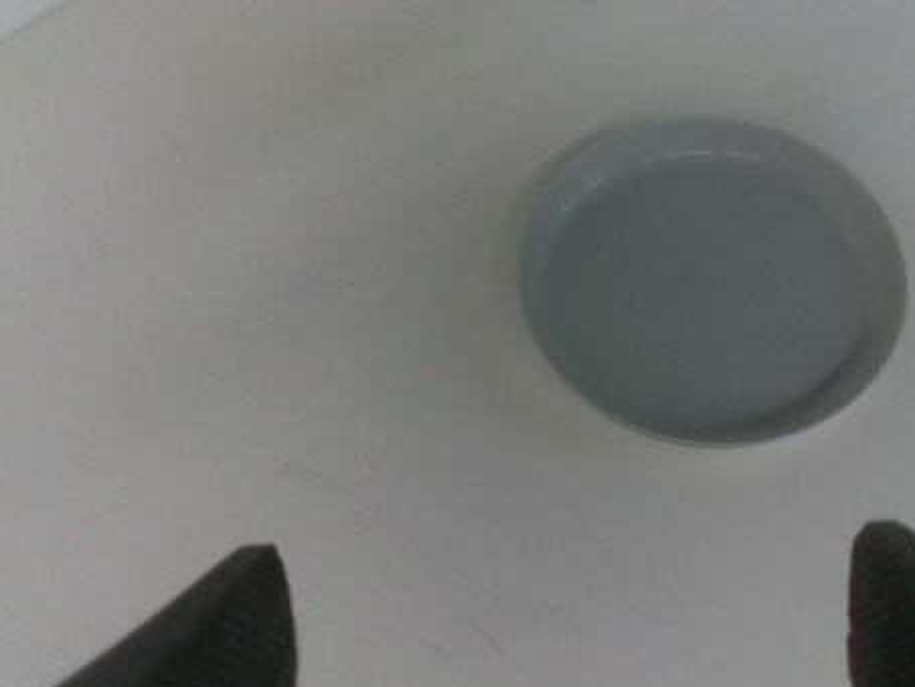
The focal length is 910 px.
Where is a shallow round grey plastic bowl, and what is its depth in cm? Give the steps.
Pixel: (713, 264)
Edges: (521, 282), (903, 282)
Size in the image = 903 - 521 = 382 px
Physical size ≈ 18.0 cm
Distance = focal length * physical size / size in the image = 910 * 18.0 / 382 = 42.9 cm
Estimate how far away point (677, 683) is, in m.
0.373
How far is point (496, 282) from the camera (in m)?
0.464
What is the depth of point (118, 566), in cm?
40.9
